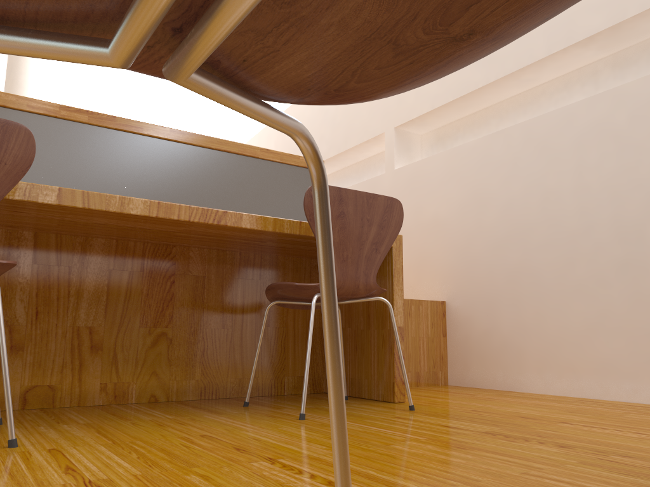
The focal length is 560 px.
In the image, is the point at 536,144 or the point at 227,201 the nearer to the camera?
the point at 227,201

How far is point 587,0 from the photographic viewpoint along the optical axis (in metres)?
2.36

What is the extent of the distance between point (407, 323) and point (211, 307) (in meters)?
1.02

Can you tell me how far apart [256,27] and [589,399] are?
2.29 meters

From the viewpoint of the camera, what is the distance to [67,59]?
0.81ft

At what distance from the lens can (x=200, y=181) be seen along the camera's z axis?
2216 millimetres

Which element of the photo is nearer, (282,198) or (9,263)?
(9,263)

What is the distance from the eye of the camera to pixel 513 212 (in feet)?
8.43

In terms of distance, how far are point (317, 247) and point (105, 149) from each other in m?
1.84

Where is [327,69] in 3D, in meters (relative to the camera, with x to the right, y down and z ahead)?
(0.00, -0.09, 0.29)

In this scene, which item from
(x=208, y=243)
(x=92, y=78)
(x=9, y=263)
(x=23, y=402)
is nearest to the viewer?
(x=9, y=263)

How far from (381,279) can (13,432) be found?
51.3 inches

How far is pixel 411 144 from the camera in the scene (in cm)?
341

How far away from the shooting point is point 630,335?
2.07 m

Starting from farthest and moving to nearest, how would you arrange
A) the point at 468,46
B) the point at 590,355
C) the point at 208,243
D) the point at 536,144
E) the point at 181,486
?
1. the point at 536,144
2. the point at 590,355
3. the point at 208,243
4. the point at 181,486
5. the point at 468,46

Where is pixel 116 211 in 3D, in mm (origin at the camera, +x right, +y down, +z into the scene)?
(-568, -87, 1533)

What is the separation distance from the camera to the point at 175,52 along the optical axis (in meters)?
0.25

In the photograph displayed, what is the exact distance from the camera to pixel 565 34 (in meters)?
2.43

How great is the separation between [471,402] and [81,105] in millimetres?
6811

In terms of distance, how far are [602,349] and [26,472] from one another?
1.98m

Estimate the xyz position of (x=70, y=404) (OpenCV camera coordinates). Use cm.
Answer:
(-82, 52, 181)

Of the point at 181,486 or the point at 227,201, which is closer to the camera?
the point at 181,486

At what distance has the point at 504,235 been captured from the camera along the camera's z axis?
260 centimetres
